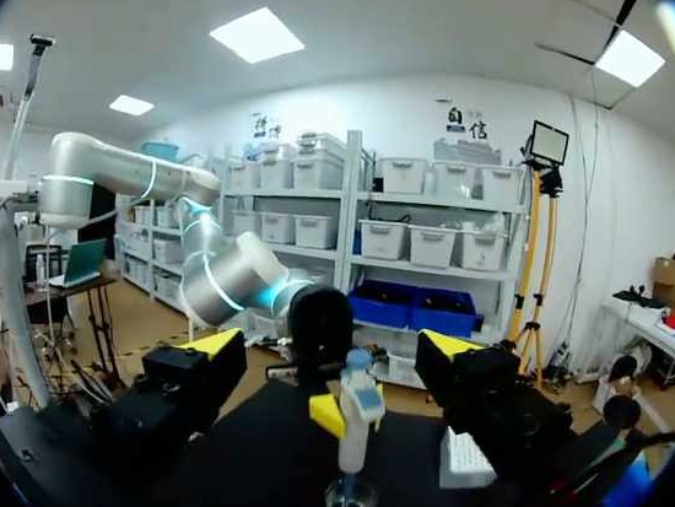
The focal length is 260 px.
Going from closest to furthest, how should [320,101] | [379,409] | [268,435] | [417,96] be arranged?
[379,409], [268,435], [417,96], [320,101]

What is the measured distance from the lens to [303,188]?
5.994 ft

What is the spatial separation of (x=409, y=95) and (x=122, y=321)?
3661 millimetres

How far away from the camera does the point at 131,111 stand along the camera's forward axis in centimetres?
242.9

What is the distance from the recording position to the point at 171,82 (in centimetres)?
206.4

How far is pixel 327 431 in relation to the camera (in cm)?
43.8

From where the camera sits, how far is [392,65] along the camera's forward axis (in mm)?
1843

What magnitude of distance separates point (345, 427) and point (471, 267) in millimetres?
1473

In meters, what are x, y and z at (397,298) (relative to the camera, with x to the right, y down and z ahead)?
(0.456, 0.350, 1.937)

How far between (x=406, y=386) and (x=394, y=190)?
1.41 metres

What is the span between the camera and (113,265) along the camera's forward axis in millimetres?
3479

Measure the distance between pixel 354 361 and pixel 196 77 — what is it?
3.17 m

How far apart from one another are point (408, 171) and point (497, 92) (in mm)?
1363

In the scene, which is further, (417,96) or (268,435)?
(417,96)

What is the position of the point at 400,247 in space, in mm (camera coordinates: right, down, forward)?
(392, -37, 1577)

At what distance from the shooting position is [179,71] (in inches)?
73.54

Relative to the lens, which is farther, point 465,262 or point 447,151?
point 447,151

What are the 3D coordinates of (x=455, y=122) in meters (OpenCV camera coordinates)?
(1.018, -1.105, 1.837)

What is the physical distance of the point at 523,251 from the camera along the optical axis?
4.075 ft

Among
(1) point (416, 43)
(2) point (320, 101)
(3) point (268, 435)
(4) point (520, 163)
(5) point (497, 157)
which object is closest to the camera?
(3) point (268, 435)

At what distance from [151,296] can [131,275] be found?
752mm

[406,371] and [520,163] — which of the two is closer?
[520,163]

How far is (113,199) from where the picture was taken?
11.707 feet
